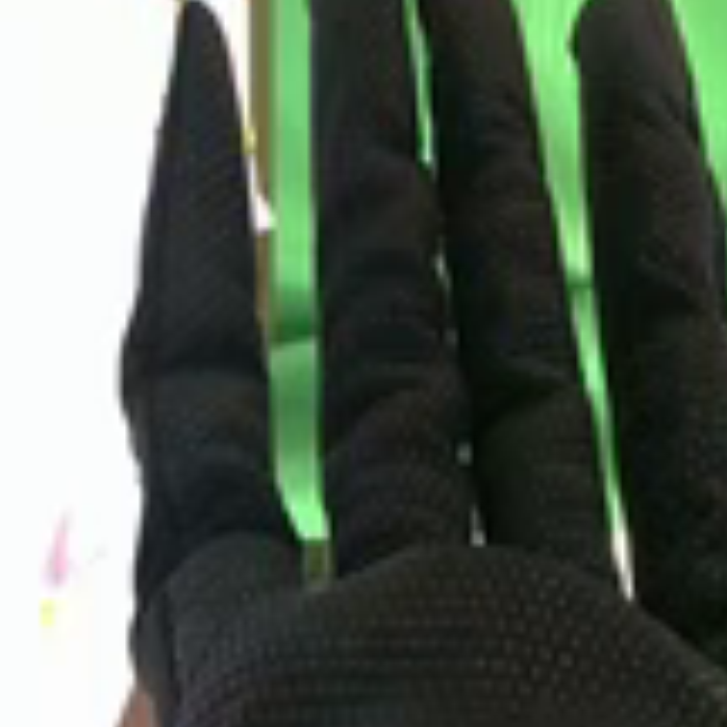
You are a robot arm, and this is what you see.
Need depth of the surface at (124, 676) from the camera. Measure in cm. roughly 32.1 centimeters
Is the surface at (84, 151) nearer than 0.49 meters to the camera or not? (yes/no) yes
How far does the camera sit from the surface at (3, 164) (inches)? roughly 8.9 inches
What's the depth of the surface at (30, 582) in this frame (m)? roughly 0.254 meters
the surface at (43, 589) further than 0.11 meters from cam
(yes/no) yes
